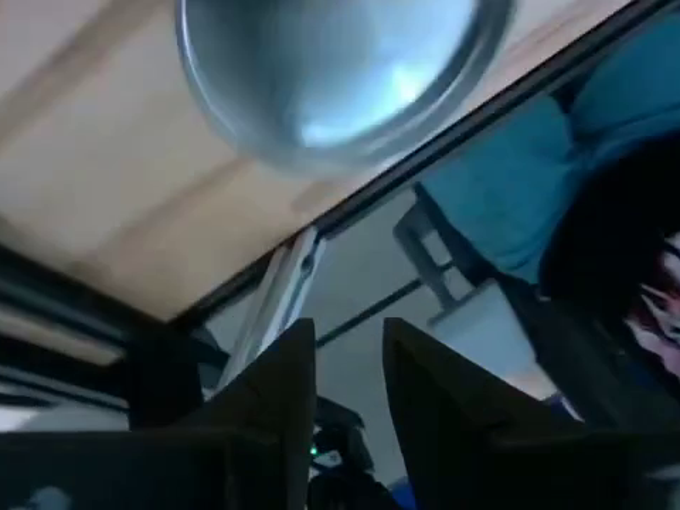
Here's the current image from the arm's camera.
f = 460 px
Operator: Camera distance of the point at x=288, y=126?
A: 20.7 centimeters B: 32.0 centimeters
Robot: A
Operator: Camera distance of the point at x=33, y=269?
A: 8.5 centimeters B: 20.9 centimeters C: 5.4 centimeters D: 13.3 centimeters
Robot: B
Operator: Checking: how far is the point at x=105, y=135 from my camera right now?
A: 12.9 centimeters B: 18.1 centimeters
Robot: B
Operator: If I'm looking through this camera, how far away is the point at x=346, y=104?
A: 21.0 centimeters B: 12.5 centimeters
Robot: A
Operator: What is the distance between the camera and the point at x=388, y=50?
A: 19.9 centimeters B: 39.9 centimeters
Robot: A
Operator: What distance is there between the point at x=33, y=269 and the point at x=133, y=220?
A: 5.4 centimeters B: 8.4 centimeters
Robot: A
